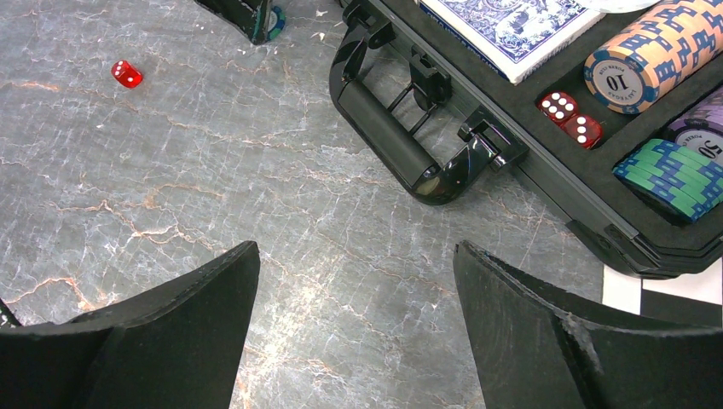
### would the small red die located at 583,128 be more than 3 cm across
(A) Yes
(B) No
(B)

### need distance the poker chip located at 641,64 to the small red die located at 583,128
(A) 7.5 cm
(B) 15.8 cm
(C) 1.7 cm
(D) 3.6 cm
(D)

